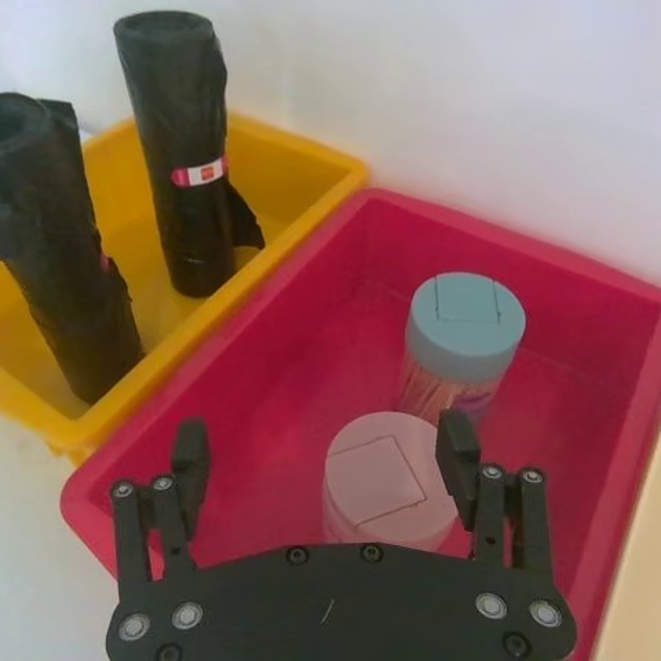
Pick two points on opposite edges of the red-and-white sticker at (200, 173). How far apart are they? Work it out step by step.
Physical size ≈ 3.0 cm
Endpoints: (173, 181), (226, 166)
Size in pixels = √((226 − 173)² + (181 − 166)²) = 55 px
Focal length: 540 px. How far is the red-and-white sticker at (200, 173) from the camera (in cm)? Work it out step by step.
Depth = focal length × physical size / size in pixels = 540 × 3.0 / 55 = 29.5 cm
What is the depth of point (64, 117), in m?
0.207
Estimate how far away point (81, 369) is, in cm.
27.6
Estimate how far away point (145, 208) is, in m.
0.404
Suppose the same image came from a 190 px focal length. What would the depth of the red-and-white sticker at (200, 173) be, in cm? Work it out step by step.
Depth = focal length × physical size / size in pixels = 190 × 3.0 / 55 = 10.4 cm
